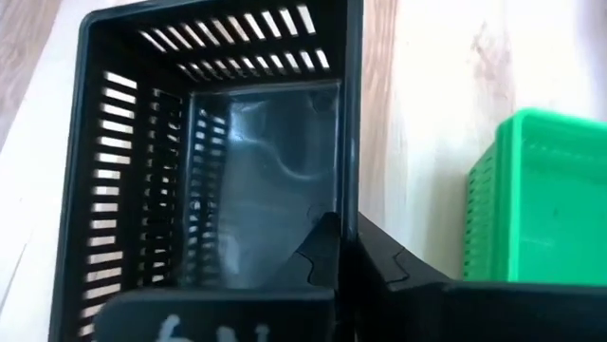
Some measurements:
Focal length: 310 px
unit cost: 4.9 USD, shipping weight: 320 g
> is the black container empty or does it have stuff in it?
The black container looks empty.
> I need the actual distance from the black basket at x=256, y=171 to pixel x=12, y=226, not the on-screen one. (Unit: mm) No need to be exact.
204 mm
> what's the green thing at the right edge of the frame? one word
Basket
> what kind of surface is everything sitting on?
Light wood-grain surface
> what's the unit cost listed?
The unit cost is 4.9 USD.
